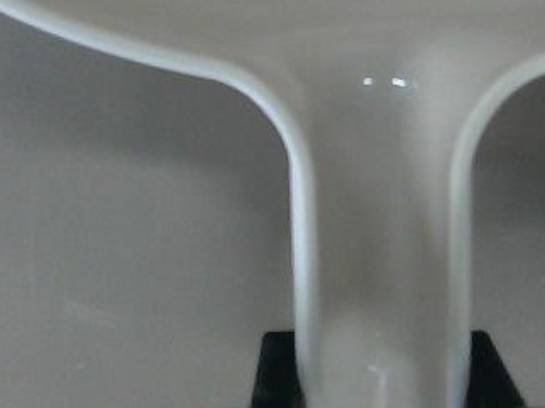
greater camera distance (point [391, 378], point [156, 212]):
Point [156, 212].
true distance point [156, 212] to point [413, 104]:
0.093 m.
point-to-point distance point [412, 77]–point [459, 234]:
0.031 m.
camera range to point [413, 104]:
0.147 m.
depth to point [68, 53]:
0.202 m.
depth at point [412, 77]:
0.146 m.
